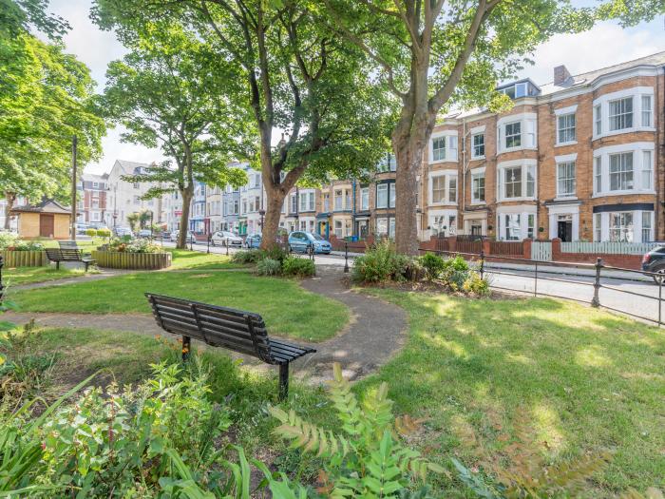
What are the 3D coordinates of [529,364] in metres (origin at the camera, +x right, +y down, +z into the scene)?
(2.58, 1.51, 4.73)

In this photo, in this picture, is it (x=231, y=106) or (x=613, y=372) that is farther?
(x=231, y=106)

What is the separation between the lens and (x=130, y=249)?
52.4 feet

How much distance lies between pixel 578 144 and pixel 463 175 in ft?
26.3

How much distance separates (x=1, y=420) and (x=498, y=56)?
18.7 meters

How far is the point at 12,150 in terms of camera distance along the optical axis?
2344cm

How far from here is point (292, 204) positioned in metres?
46.4

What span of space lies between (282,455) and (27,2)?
552 inches

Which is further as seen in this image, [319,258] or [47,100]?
[319,258]

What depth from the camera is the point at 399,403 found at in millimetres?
3625

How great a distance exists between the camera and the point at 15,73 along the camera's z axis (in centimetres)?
1304

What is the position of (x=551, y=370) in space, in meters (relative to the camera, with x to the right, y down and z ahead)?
(2.75, 1.52, 4.54)

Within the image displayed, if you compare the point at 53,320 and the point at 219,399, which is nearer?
the point at 219,399

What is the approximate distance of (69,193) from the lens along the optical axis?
42969 millimetres

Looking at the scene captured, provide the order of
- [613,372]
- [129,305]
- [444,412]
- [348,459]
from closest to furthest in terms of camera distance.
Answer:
[348,459] → [444,412] → [613,372] → [129,305]

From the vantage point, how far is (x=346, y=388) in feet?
5.67

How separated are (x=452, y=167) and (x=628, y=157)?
37.9 ft

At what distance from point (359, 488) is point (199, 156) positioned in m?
29.2

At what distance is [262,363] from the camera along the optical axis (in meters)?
4.83

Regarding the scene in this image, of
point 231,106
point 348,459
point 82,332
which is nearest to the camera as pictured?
point 348,459

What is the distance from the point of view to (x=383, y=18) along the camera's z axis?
44.7 ft

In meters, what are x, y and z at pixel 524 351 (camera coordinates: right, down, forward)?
(2.80, 1.48, 5.25)

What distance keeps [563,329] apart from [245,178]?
25.9 metres
